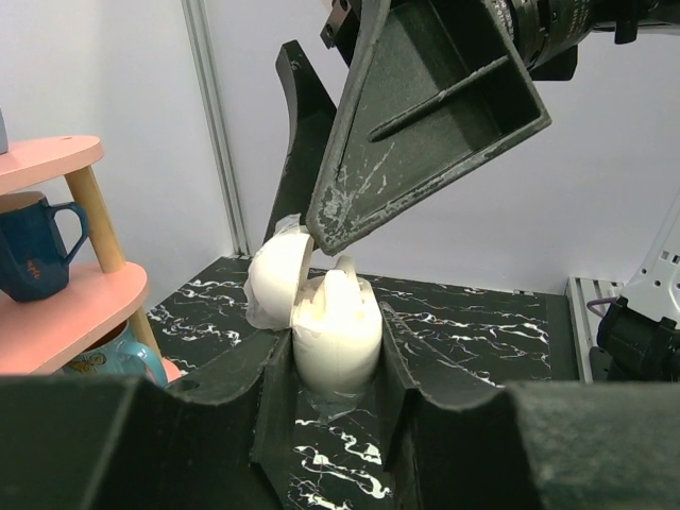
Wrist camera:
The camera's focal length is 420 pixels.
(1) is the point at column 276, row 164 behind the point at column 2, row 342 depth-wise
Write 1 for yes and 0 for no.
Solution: 1
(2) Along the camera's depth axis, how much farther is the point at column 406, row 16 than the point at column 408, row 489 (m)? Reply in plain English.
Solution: The additional distance from the camera to the point at column 406, row 16, beyond the point at column 408, row 489, is 0.07 metres.
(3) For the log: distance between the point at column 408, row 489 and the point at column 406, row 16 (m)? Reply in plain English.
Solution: Between the point at column 408, row 489 and the point at column 406, row 16, the distance is 0.13 metres.
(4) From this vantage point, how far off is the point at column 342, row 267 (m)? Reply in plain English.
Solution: The distance from the camera to the point at column 342, row 267 is 0.12 metres.
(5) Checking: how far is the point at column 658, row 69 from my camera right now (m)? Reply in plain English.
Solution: The distance between the camera and the point at column 658, row 69 comes out to 0.61 metres.
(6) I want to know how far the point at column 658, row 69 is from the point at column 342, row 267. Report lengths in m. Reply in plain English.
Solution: As the crow flies, the point at column 658, row 69 to the point at column 342, row 267 is 0.73 metres.
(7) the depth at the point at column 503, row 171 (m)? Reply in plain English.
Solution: The range from the camera to the point at column 503, row 171 is 0.74 metres.
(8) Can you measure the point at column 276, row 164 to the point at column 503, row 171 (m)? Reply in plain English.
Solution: Going straight from the point at column 276, row 164 to the point at column 503, row 171 covers 0.46 metres.
